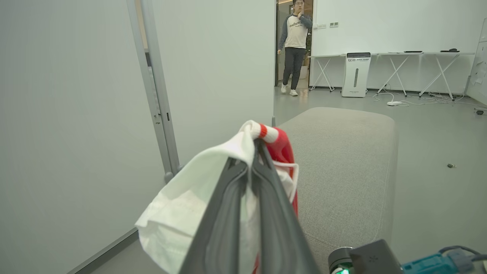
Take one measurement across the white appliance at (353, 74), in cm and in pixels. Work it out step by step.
Physical size ≈ 33.3 cm
Edges: (345, 73), (367, 76)
Size in the image = √((367 − 345)² + (76 − 73)²) = 22 px
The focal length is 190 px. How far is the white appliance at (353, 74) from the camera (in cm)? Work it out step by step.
Distance = focal length × physical size ÷ size in the image = 190 × 33.3 ÷ 22 = 287.6 cm
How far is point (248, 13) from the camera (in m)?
1.09
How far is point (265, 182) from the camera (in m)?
0.07
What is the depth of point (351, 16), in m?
3.03
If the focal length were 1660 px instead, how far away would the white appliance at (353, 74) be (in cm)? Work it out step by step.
Distance = focal length × physical size ÷ size in the image = 1660 × 33.3 ÷ 22 = 2512.6 cm
